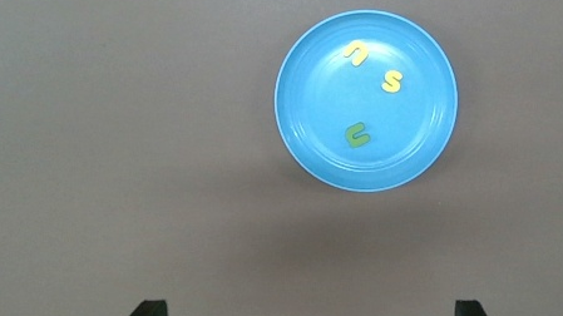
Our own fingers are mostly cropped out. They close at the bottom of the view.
[request] how much the gripper must go left-right, up-down and front-back for touching the blue plate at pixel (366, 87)? Roughly is fine. Tell me briefly.
[reply] I'd say 35 mm right, 73 mm up and 385 mm forward.
